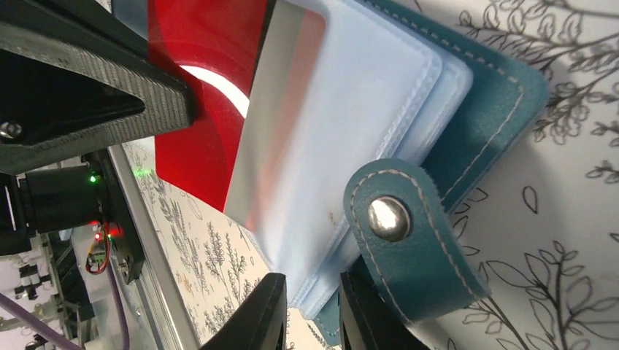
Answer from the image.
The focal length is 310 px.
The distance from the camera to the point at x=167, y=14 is 94 millimetres.
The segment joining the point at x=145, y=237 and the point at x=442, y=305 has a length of 281 millimetres.
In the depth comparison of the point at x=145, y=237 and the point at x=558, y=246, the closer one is the point at x=558, y=246.
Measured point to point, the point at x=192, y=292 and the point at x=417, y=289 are 197 millimetres apart.
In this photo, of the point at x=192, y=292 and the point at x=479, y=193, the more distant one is the point at x=192, y=292.
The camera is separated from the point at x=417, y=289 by 66 millimetres.
